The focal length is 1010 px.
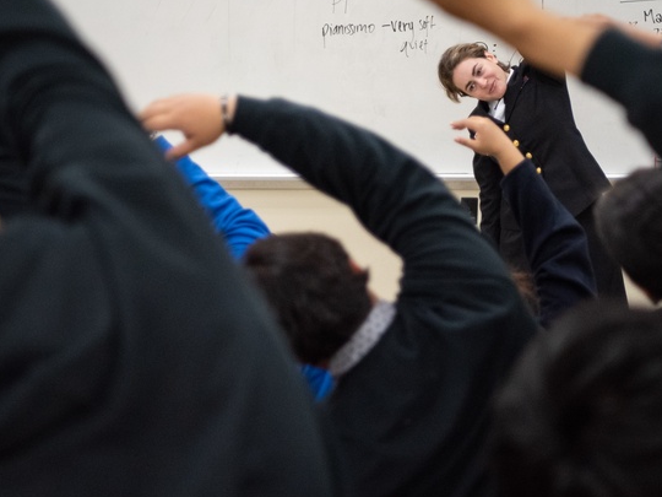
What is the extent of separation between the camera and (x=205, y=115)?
1096 mm

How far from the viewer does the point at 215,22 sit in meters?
3.87

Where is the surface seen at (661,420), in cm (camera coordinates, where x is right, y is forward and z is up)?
(20, 60, -10)

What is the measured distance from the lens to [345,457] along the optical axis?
3.36 feet

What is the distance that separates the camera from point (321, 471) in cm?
68

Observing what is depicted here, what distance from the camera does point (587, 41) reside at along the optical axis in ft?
2.28

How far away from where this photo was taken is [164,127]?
1.08 m

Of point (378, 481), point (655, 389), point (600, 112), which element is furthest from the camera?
point (600, 112)

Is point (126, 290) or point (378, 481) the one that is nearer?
point (126, 290)

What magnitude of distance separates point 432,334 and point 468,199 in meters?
2.86

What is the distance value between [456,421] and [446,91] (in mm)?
2652

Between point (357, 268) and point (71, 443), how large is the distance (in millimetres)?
578

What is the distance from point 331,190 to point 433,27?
9.39 feet

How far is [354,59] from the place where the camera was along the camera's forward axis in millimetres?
3882

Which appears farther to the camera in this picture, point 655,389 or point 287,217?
point 287,217

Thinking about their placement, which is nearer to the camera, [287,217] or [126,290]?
[126,290]

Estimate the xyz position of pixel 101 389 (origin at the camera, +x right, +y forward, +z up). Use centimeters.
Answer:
(-13, 61, -8)

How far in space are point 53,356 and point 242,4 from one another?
11.2 feet

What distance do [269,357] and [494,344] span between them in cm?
43

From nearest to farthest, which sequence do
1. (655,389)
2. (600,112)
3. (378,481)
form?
(655,389)
(378,481)
(600,112)

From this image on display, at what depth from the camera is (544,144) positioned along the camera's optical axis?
3356 millimetres

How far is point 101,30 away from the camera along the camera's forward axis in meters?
3.88

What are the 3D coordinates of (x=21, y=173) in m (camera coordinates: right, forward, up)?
(-0.35, 1.17, 0.09)
